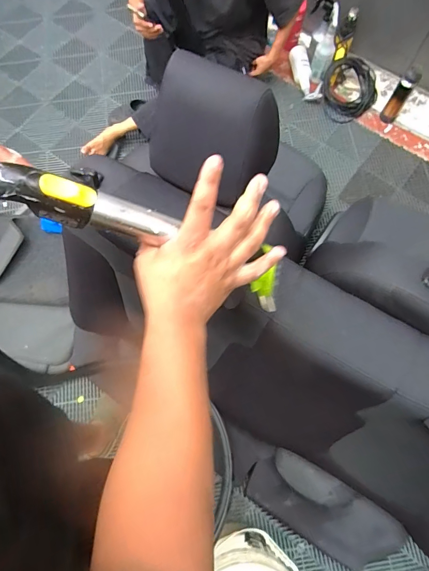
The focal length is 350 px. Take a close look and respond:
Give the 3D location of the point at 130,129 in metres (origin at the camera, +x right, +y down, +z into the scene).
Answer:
(-0.362, -0.673, 1.511)

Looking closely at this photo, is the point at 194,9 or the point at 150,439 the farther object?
the point at 194,9

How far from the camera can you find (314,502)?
3.645 feet

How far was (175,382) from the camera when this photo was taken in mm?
345

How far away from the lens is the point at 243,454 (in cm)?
115.1

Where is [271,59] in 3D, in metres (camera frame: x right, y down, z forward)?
(0.249, -0.986, 1.531)

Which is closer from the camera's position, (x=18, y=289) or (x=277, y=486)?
(x=277, y=486)

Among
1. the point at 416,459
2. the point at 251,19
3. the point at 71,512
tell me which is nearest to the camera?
the point at 71,512

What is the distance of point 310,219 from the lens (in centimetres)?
129.8

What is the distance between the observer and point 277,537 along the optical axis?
46.75 inches

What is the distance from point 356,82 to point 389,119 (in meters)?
0.235

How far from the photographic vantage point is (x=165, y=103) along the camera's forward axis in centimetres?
58.4

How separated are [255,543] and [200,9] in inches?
72.51

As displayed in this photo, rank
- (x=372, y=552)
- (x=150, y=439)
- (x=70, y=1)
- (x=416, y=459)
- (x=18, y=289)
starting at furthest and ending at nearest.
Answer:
(x=70, y=1)
(x=18, y=289)
(x=372, y=552)
(x=416, y=459)
(x=150, y=439)

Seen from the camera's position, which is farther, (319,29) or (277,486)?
(319,29)

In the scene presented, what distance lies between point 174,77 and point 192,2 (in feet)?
3.562

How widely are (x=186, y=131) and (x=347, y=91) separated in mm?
1436

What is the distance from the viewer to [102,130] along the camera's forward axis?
5.149 feet

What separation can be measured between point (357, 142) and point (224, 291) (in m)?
1.551

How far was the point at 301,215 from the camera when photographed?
1304 millimetres

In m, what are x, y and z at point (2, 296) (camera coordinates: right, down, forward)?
(-0.805, 0.042, 1.332)

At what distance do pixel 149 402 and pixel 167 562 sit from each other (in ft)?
0.410

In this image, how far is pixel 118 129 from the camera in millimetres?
1519
